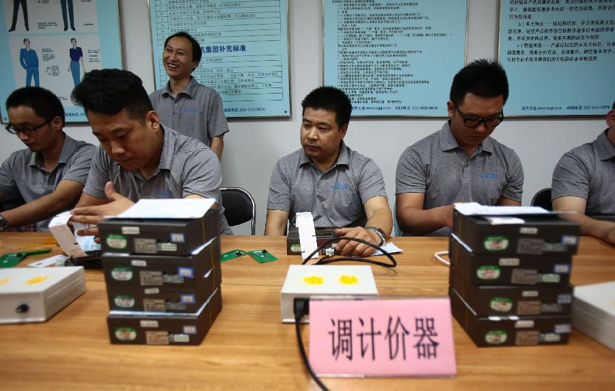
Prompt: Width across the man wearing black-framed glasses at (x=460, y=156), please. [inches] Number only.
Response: 15.8

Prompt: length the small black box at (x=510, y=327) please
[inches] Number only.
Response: 7.3

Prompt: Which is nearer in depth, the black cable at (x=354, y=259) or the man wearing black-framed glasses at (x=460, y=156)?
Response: black cable

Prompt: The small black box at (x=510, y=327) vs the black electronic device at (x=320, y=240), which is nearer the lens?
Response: small black box

